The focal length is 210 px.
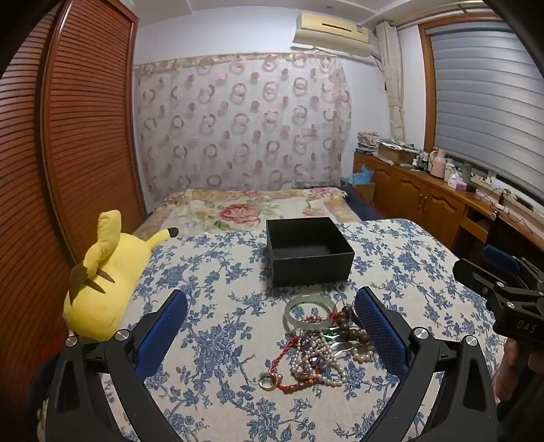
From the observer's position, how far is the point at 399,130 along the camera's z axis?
5.662ft

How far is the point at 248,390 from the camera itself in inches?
6.96

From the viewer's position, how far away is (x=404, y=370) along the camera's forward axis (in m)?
0.051

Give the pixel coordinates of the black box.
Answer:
[308, 252]

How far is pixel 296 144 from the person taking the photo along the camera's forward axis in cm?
207.3

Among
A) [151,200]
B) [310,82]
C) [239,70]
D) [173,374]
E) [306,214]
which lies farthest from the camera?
[151,200]

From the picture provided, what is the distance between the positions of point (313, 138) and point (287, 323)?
7.059 ft

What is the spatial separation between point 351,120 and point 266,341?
243.1cm

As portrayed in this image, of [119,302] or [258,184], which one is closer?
[119,302]

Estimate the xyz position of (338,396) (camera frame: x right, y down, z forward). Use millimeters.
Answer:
(71, 177, 164)

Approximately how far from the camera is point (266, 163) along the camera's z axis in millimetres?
2130

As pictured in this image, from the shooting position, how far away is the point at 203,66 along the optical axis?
4.997 ft

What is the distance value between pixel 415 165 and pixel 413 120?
0.570 m

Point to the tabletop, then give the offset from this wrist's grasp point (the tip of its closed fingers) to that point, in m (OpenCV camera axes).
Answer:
(211, 401), offset (-0.064, 0.146, 0.030)

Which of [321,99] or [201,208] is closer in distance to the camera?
[201,208]

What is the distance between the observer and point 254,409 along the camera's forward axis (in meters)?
0.156

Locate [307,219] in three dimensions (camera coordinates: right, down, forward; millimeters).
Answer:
(70, -23, 407)

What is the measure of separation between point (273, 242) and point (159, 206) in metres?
1.180

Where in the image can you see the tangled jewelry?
(316, 350)

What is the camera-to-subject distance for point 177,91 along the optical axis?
1602 mm
